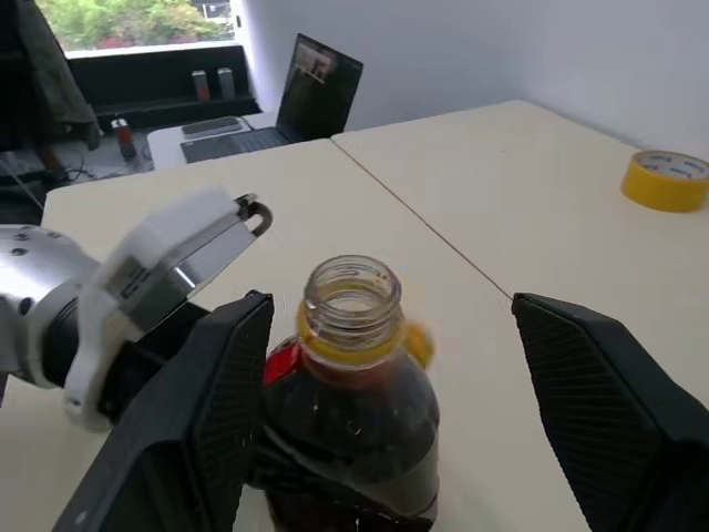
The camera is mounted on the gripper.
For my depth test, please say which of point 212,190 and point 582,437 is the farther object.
point 212,190
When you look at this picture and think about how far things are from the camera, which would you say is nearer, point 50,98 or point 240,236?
point 240,236
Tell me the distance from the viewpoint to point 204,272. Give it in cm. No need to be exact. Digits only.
13
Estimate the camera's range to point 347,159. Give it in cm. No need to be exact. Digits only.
59
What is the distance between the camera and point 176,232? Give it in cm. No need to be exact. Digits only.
12
